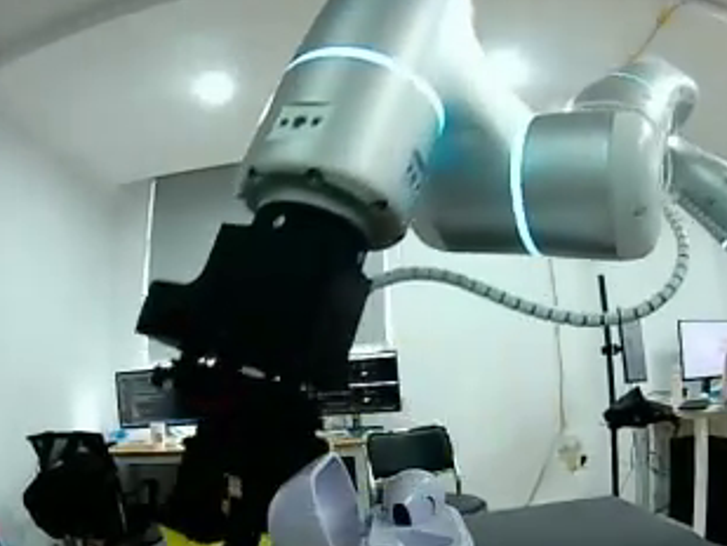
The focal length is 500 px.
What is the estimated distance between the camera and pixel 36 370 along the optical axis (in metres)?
2.21

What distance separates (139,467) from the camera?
256.9 cm

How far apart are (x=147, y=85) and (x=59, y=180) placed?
909 millimetres

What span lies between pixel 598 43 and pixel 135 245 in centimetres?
300.2

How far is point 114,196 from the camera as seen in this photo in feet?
10.59

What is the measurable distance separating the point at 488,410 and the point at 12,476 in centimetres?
268.0

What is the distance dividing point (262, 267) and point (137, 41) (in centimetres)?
215.8

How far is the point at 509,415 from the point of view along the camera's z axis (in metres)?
2.77

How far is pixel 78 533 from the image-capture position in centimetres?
165.6

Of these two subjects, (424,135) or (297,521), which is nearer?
(297,521)

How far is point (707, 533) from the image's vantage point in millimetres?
1762

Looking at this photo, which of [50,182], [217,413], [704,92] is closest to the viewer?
[217,413]

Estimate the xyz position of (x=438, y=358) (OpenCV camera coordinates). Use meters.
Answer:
(0.446, 0.506, 2.884)

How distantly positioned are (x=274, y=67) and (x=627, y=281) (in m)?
2.35

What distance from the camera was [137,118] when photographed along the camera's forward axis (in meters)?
2.48

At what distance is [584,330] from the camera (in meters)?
2.88

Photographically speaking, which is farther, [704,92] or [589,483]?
[589,483]

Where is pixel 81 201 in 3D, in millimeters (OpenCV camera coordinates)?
(-1806, -547, 2813)

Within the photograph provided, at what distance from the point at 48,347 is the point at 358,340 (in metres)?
1.85

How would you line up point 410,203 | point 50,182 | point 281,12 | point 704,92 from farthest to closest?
point 50,182, point 704,92, point 281,12, point 410,203

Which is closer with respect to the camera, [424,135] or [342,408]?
[424,135]

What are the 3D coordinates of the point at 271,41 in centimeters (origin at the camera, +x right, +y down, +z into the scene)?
(-42.4, -105.9, 204.2)

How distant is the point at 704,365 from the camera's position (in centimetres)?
224.3
